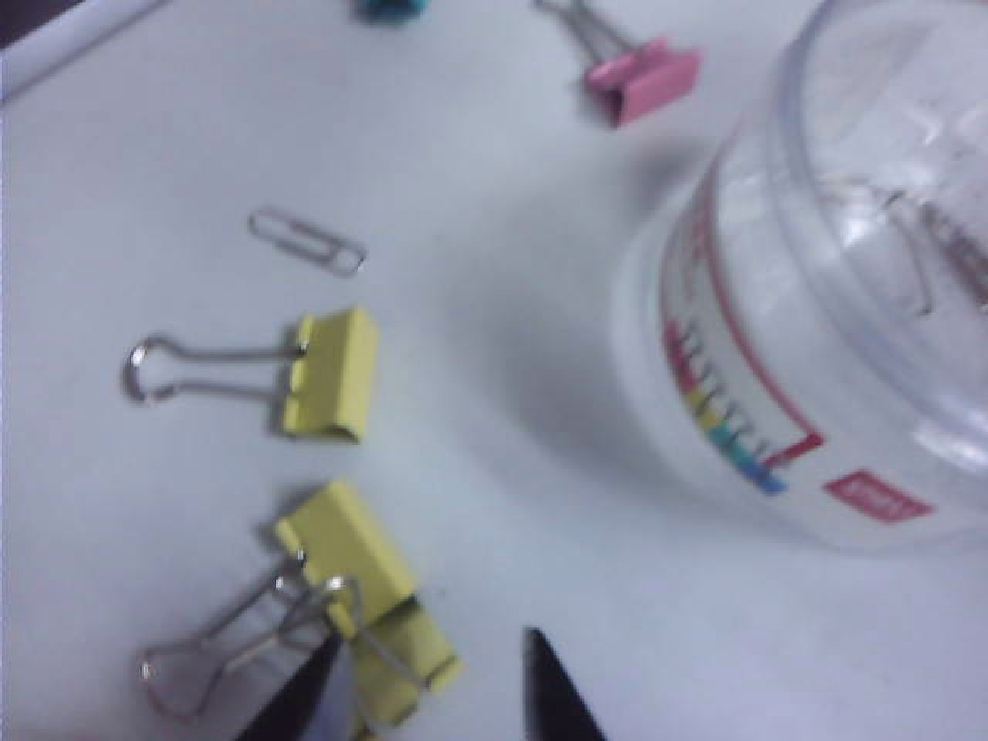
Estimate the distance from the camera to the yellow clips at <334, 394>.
13.9 cm

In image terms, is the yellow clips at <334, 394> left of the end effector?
yes

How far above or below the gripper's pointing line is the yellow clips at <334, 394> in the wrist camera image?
up 0.8 cm

